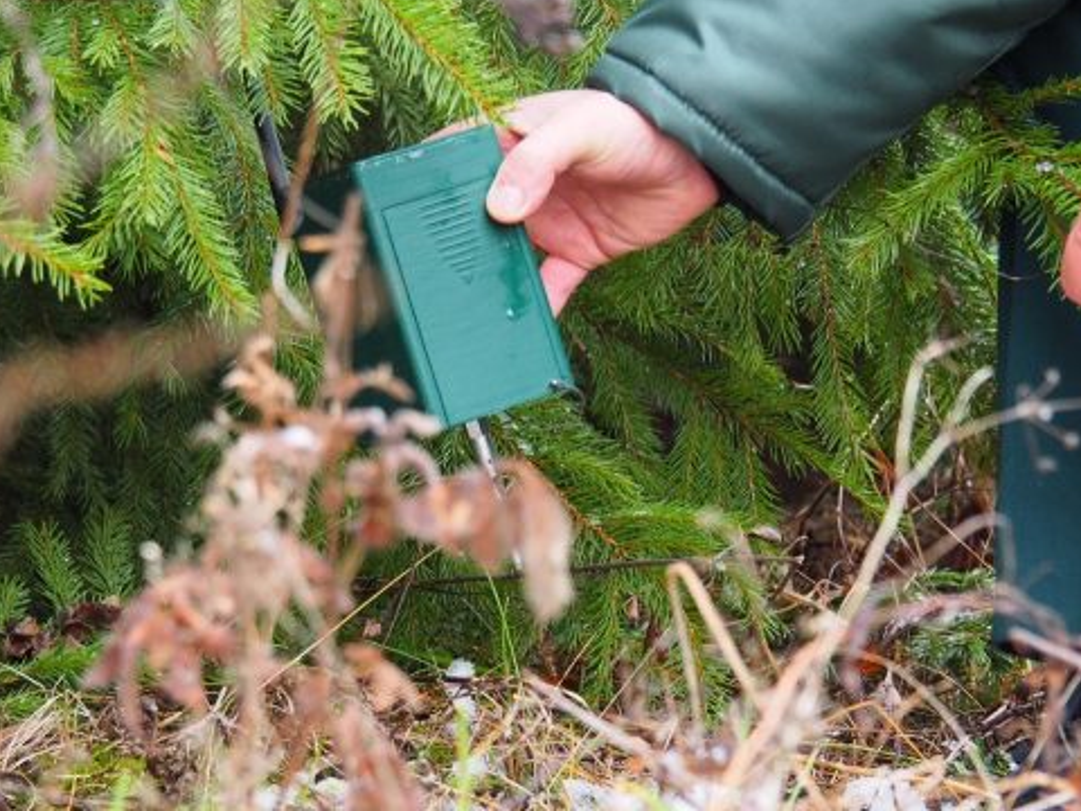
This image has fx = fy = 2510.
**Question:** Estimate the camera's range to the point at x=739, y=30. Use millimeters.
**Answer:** It's roughly 1112 millimeters from the lens.

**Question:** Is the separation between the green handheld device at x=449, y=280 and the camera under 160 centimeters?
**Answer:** Yes

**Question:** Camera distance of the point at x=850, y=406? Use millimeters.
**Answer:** 1324 millimeters from the camera.

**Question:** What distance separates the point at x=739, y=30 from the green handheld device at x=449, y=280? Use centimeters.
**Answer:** About 17.3 centimeters.

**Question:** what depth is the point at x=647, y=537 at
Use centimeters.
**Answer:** That's 122.9 centimeters.

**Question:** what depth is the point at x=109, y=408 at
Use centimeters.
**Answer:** Roughly 134.0 centimeters.

